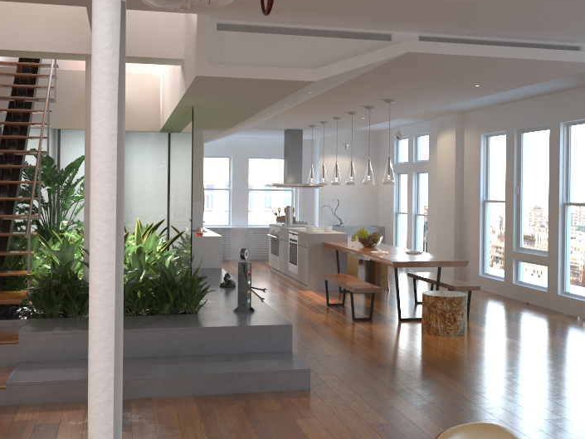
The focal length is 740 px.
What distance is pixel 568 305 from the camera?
8894 mm

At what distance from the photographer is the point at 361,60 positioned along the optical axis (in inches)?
217

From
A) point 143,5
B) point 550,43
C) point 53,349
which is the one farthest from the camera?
point 550,43

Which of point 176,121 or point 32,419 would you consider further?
point 176,121

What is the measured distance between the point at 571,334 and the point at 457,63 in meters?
3.29

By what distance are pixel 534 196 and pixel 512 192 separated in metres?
0.45

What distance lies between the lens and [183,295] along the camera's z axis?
6.38m

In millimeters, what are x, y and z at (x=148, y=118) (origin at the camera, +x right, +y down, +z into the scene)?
(-2057, -1444, 10460)

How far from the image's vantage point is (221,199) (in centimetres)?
1538

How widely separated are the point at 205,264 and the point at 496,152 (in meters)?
4.56

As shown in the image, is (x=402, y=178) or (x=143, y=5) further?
(x=402, y=178)

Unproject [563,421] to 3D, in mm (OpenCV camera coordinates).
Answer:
(1729, 1288, 4722)

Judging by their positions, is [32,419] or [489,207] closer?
[32,419]

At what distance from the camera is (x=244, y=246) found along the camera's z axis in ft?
50.6

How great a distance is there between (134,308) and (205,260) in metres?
3.87

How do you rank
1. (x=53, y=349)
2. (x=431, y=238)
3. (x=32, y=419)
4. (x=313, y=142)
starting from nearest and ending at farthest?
(x=32, y=419), (x=53, y=349), (x=431, y=238), (x=313, y=142)

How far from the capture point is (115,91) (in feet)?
7.60

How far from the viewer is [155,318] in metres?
6.20

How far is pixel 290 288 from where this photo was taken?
36.0 ft

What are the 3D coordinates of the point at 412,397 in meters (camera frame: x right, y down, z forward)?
(0.85, 1.26, 5.23)

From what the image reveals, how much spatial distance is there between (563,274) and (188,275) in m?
4.79

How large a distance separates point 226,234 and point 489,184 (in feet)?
20.0

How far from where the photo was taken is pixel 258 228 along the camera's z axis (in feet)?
50.8
